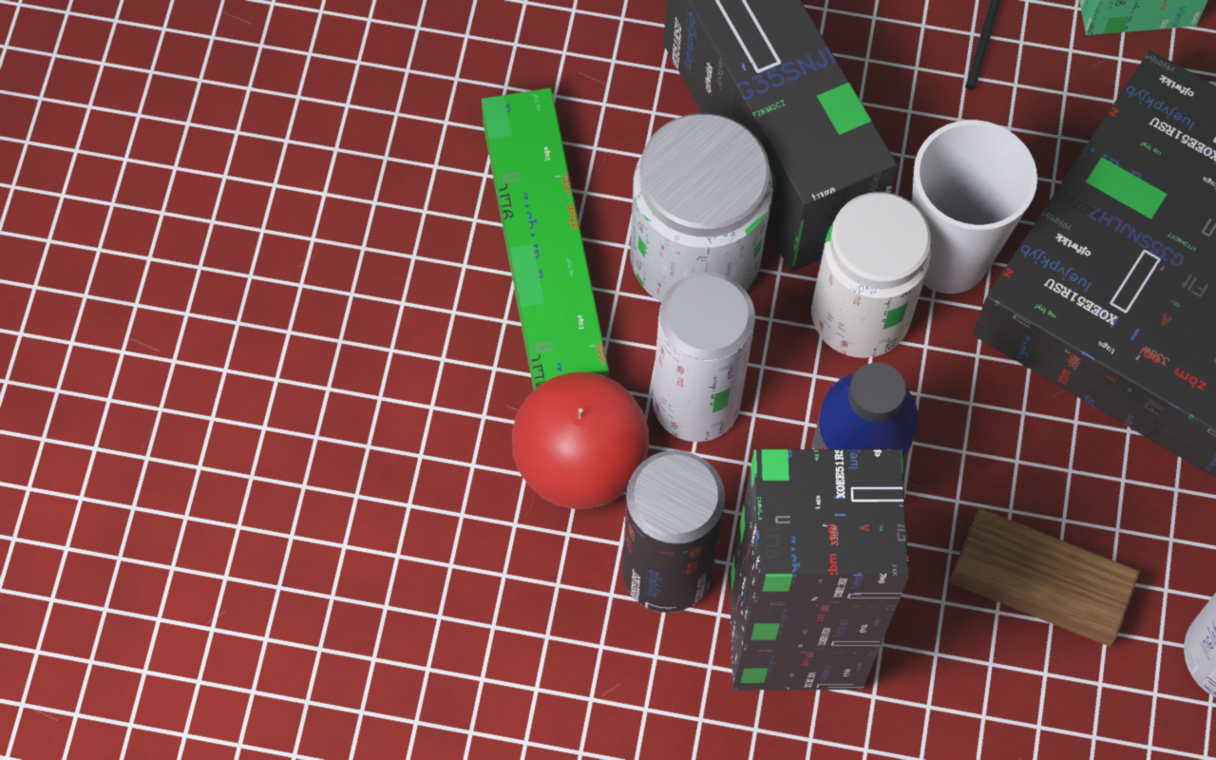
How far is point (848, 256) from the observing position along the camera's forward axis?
1.402 meters

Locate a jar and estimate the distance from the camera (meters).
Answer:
(699, 203), 1.410 meters

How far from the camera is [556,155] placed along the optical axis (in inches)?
59.45

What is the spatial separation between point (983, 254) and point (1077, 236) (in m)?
0.061

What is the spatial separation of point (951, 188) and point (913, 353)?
0.103 m

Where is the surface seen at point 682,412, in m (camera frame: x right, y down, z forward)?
(0.043, 0.019, 1.437)

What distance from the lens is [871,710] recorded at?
1417 millimetres

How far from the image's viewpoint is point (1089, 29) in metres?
1.584

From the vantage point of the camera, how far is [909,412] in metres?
1.375

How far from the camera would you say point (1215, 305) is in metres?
1.455

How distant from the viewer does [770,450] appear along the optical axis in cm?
124.9

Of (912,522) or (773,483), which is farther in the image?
(912,522)

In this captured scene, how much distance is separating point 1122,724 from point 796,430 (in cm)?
25.6

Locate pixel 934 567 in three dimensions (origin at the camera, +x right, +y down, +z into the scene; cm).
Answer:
(19.2, 11.0, 145.1)

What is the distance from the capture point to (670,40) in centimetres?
156.3

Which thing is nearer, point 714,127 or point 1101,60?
point 714,127

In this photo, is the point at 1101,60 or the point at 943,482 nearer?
the point at 943,482

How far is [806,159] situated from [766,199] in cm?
3.8
